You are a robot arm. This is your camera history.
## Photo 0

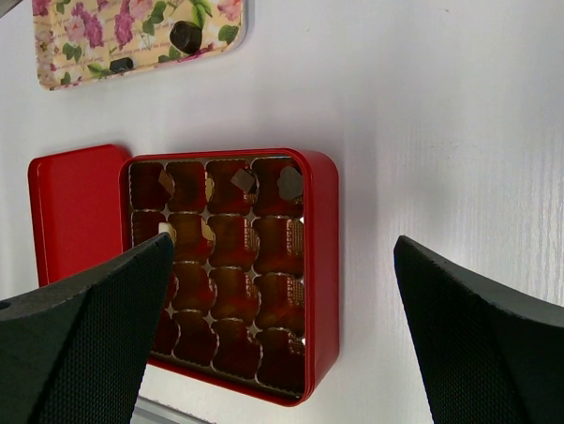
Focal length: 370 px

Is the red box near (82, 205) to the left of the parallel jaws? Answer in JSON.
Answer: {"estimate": true}
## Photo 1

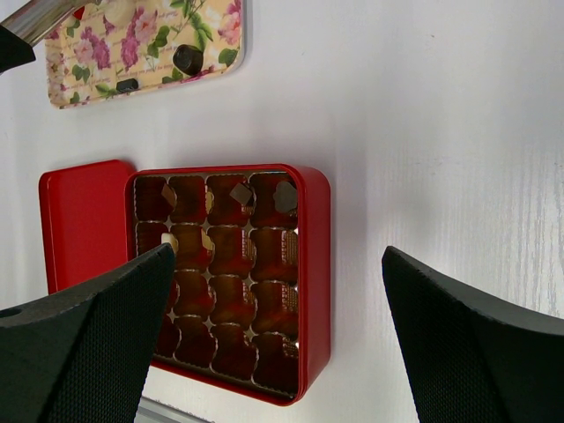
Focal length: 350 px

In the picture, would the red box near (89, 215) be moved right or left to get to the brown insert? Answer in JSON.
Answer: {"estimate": "right"}
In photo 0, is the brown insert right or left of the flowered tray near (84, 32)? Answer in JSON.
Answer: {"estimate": "right"}
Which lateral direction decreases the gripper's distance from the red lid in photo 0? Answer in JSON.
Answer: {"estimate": "left"}
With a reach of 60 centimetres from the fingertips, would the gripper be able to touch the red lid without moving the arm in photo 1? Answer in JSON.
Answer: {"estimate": true}
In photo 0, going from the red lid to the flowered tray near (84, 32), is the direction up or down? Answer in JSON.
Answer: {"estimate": "up"}
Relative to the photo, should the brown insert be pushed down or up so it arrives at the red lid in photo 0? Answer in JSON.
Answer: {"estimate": "up"}
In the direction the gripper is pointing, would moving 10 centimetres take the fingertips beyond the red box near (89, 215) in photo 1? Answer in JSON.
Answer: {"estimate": false}
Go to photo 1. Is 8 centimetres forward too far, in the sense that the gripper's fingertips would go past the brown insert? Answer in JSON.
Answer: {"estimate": true}
